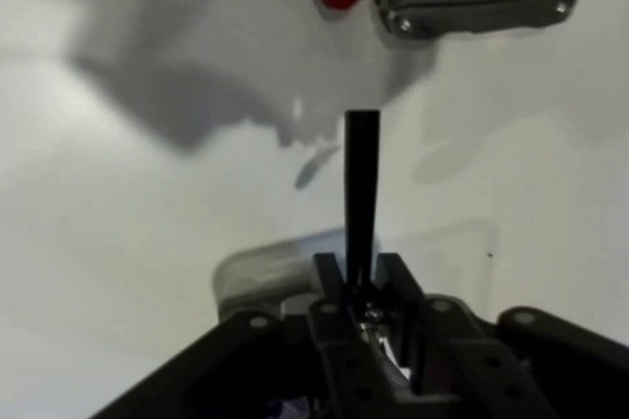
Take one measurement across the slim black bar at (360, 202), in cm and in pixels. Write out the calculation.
Physical size ≈ 5.6 cm
Endpoints: (360, 287), (362, 110)
Size in pixels = √((362 − 360)² + (287 − 110)²) = 177 px
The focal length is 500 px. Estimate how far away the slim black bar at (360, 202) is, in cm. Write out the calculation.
Distance = focal length × physical size / size in pixels = 500 × 5.6 / 177 = 15.8 cm
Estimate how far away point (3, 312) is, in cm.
27.4
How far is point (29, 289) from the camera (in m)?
0.271
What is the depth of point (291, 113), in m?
0.256
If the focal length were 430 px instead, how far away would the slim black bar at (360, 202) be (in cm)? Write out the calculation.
Distance = focal length × physical size / size in pixels = 430 × 5.6 / 177 = 13.6 cm
